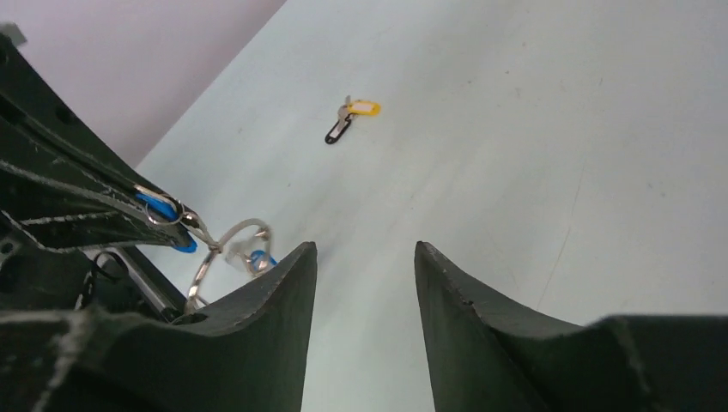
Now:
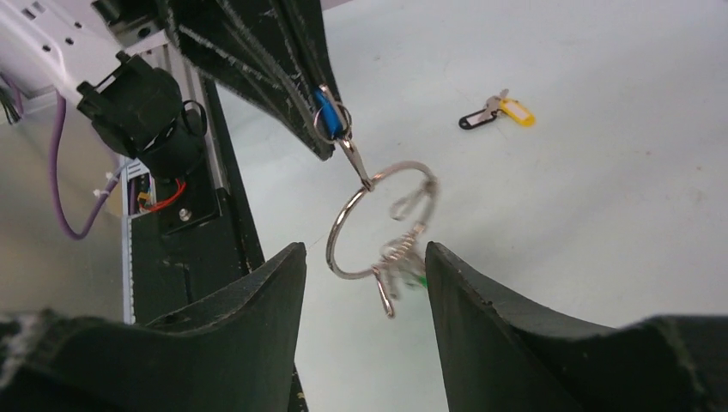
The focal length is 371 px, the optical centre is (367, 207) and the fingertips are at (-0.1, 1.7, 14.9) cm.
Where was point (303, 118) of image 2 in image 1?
[142, 220]
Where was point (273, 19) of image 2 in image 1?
[63, 163]
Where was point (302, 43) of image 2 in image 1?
[100, 169]
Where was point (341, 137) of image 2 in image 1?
[179, 216]
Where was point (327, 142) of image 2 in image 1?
[173, 225]
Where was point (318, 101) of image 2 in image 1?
[141, 199]
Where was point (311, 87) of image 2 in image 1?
[128, 194]
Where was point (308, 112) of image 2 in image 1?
[138, 211]
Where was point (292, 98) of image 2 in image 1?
[121, 210]
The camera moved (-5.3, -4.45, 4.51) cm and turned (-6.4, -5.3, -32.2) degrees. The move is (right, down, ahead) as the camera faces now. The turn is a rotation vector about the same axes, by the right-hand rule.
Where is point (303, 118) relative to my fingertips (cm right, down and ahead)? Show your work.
Match in image 1: (142, 220)
Lens distortion: small
Corrected for the turn = (142, 220) rotated by (6.4, 5.3, 32.2) degrees = (219, 71)
Parallax in x = 219 - 303 = -84 px
Pixels from centre = 219 - 367 = -148 px
Depth = (focal length * move right - pixels from centre * move ahead) / parallax = (371 * (-5.3) - (-148) * 4.51) / (-84) = (-1966.3 - (-667.48)) / (-84) = -1298.82 / (-84) = 15.5 cm
Right of the camera = (x - centre x) * depth / focal length = (303 - 367) * 15.5 / 371 = -2.7 cm
Down from the camera = (y - centre y) * depth / focal length = (118 - 207) * 15.5 / 371 = -3.7 cm
From the fingertips = (right, down, depth) - fingertips = (-2.7, -3.7, 15.5) - (-0.1, 1.7, 14.9) = (-2.6, -5.4, 0.6) cm
Between the fingers? no
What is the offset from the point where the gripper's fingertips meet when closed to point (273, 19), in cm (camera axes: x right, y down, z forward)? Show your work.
Match in image 1: (63, 163)
Lens distortion: small
Corrected for the turn = (63, 163) rotated by (6.4, 5.3, 32.2) degrees = (182, -18)
Parallax in x = 182 - 273 = -91 px
Pixels from centre = 182 - 367 = -185 px
Depth = (focal length * move right - pixels from centre * move ahead) / parallax = (371 * (-5.3) - (-185) * 4.51) / (-91) = (-1966.3 - (-834.35)) / (-91) = -1131.95 / (-91) = 12.4 cm
Right of the camera = (x - centre x) * depth / focal length = (273 - 367) * 12.4 / 371 = -3.1 cm
Down from the camera = (y - centre y) * depth / focal length = (19 - 207) * 12.4 / 371 = -6.3 cm
From the fingertips = (right, down, depth) - fingertips = (-3.1, -6.3, 12.4) - (-0.1, 1.7, 14.9) = (-3.0, -8.0, -2.5) cm
Between the fingers? no
